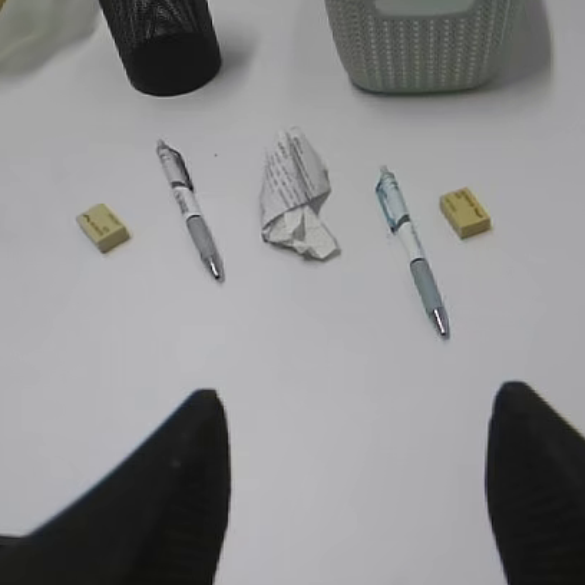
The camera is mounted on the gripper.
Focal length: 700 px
What is the separation between the fingertips and the crumpled white waste paper @ (x=297, y=195)? No need to be exact.
~34 cm

